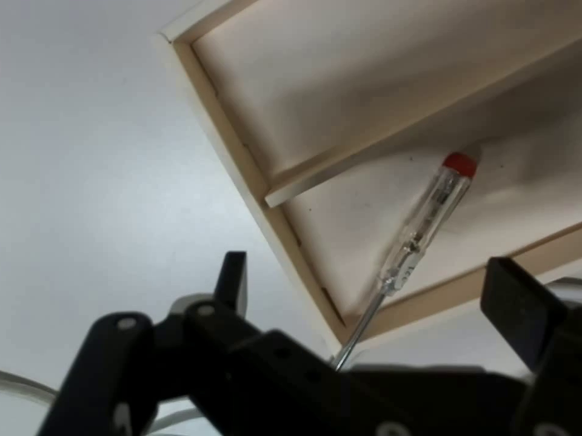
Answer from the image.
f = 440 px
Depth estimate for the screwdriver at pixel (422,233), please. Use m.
0.218 meters
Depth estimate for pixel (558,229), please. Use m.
0.226 meters
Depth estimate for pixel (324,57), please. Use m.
0.207 meters
